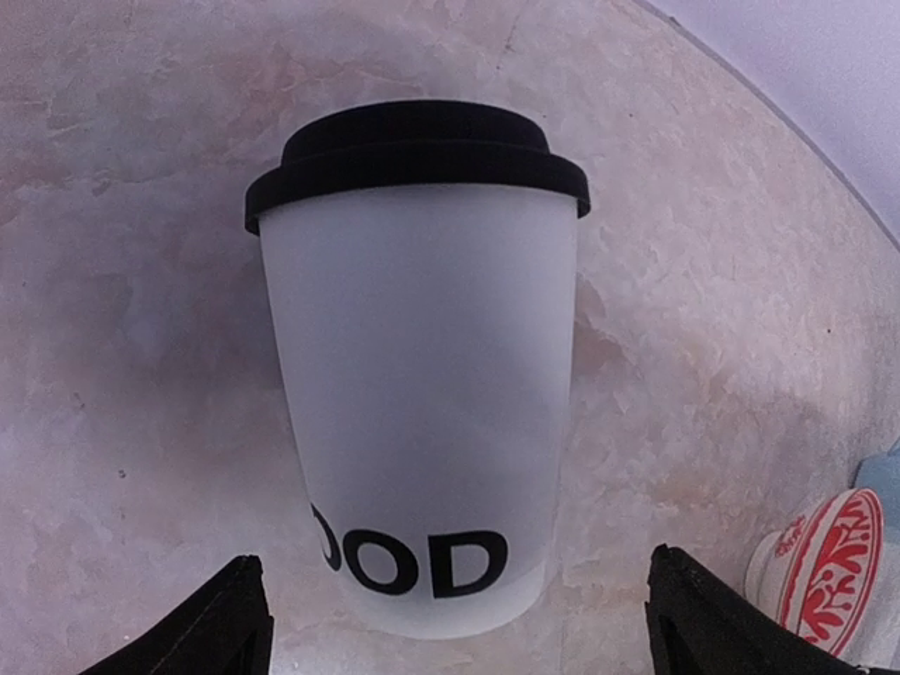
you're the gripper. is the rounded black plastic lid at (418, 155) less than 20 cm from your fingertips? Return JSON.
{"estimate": true}
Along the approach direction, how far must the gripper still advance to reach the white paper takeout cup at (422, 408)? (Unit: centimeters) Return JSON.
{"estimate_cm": 1.5}
